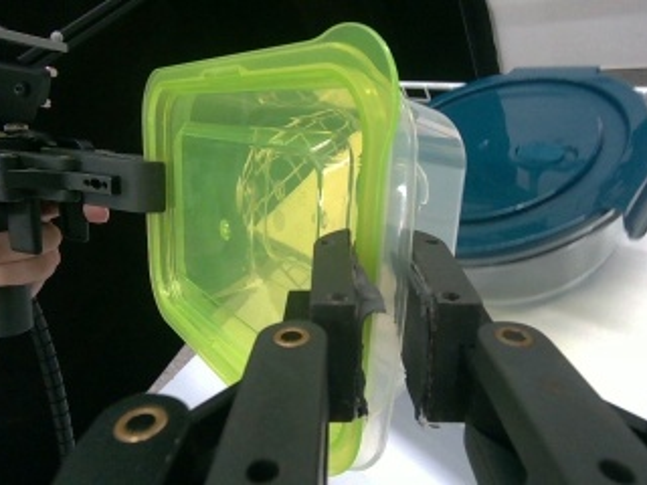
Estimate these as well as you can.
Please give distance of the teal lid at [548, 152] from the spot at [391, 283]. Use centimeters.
15.6 cm
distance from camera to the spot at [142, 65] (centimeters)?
108.5 cm
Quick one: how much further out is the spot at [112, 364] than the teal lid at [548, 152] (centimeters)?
104.3 cm
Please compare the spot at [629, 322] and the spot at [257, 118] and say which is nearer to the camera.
the spot at [257, 118]
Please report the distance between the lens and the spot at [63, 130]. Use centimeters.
102.1 cm
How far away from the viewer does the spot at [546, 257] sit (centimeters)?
20.1 cm
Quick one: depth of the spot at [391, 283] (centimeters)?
9.2 cm
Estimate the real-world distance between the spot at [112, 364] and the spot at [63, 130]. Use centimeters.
64.2 cm
